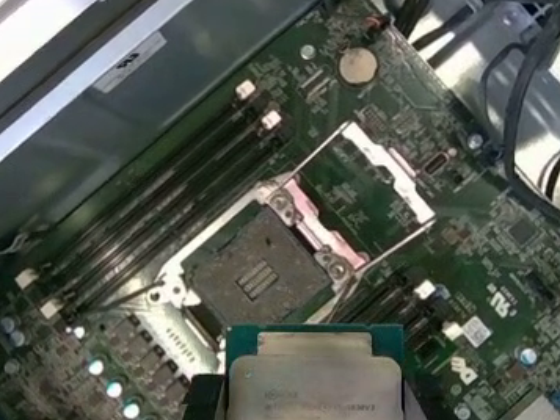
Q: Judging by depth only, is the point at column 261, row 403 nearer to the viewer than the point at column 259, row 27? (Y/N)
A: Y
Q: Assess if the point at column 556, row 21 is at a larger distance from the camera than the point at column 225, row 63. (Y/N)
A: N
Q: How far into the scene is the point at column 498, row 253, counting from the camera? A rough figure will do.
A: 328 mm
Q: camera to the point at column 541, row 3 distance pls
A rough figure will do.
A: 310 mm
